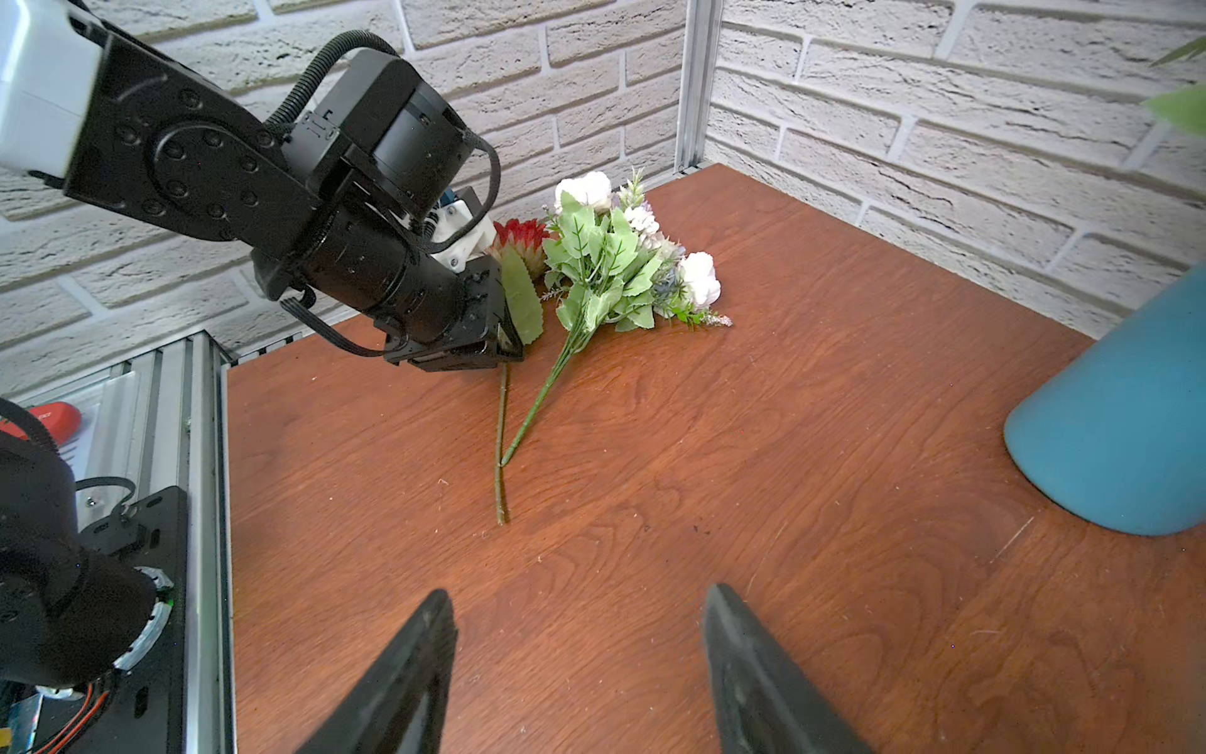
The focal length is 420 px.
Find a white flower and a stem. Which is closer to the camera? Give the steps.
White flower: pixel (697, 268), depth ~ 41.7 cm
Stem: pixel (500, 498), depth ~ 32.4 cm
Comparison: 32.4 < 41.7
Answer: stem
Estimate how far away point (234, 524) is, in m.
0.33
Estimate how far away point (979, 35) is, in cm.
38.9
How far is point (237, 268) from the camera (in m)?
0.47
